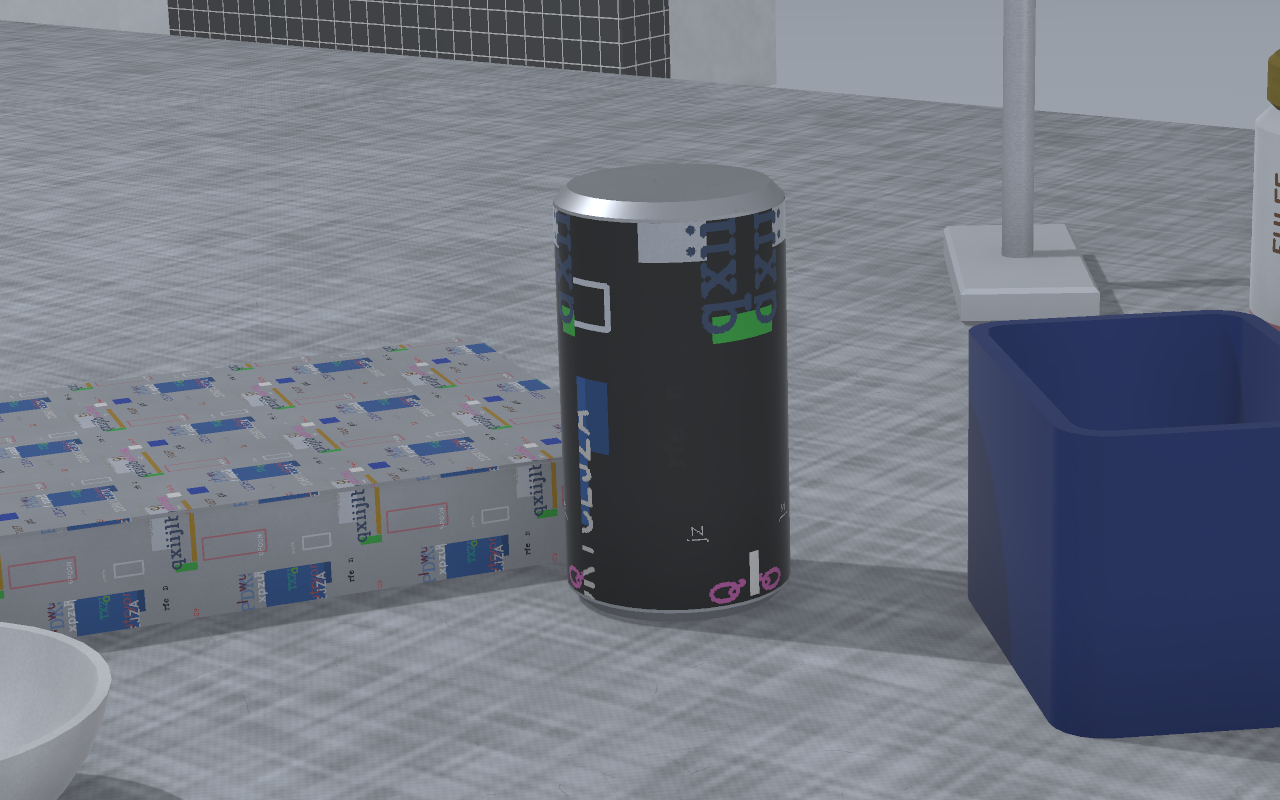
What's the camera's distance to the can at x=673, y=389? [cm]
Answer:
75.1
What's the camera's distance to the bin at x=1130, y=521? [cm]
Answer:
66.7
What's the camera's distance to the surface at x=1245, y=300? [cm]
Answer:
112.7
What's the camera's distance to the surface at x=711, y=17? [cm]
Answer:
592.5
What's the camera's distance to the surface at x=97, y=235? [cm]
Answer:
132.4
What's the camera's distance to the surface at x=138, y=529? [cm]
Answer:
77.5
From this vantage point, how far off is the surface at x=735, y=618? [cm]
Answer:
77.4
